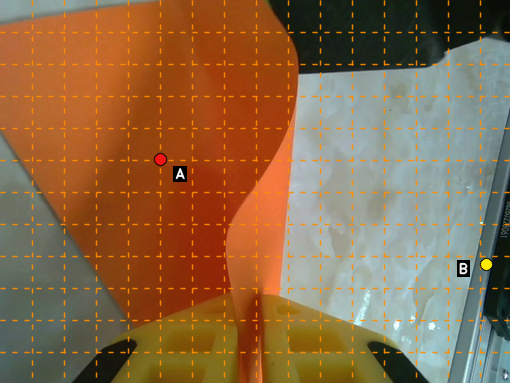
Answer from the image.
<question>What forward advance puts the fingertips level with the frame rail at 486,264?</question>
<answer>Approximately 6.2 inches.</answer>
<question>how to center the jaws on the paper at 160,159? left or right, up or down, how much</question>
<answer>1.1 inches left and 1.6 inches up to line up with the paper at 160,159.</answer>
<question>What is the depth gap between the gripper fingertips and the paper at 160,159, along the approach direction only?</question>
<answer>About 0.8 inches.</answer>
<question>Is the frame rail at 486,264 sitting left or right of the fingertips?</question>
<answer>Right, that's it.</answer>
